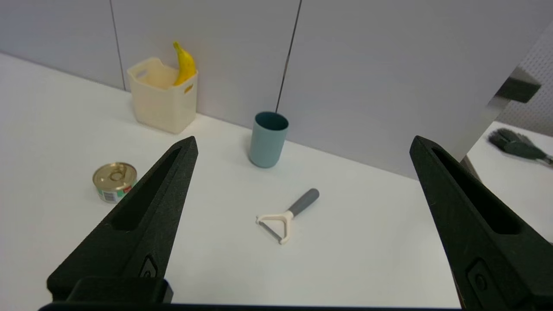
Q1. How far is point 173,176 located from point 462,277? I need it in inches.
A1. 3.7 inches.

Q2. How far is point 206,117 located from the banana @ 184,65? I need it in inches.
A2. 5.7 inches.

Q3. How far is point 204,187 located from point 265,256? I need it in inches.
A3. 7.0 inches.

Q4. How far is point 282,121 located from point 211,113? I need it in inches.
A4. 8.6 inches.

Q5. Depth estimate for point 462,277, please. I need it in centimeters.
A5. 8.1 centimeters.

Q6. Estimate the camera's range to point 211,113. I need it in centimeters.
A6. 70.5 centimeters.

